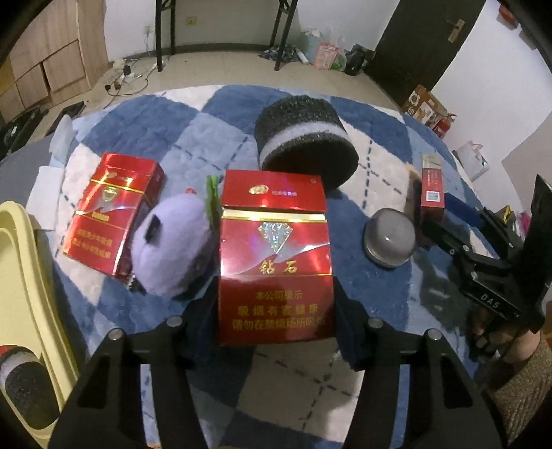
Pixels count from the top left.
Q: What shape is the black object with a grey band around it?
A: It is a short, thick cylinder.
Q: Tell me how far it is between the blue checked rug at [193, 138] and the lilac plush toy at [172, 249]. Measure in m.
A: 0.12 m
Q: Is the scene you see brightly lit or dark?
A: Brightly lit
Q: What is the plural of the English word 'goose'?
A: The plural of 'goose' is 'geese'.
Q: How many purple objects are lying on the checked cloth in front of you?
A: One
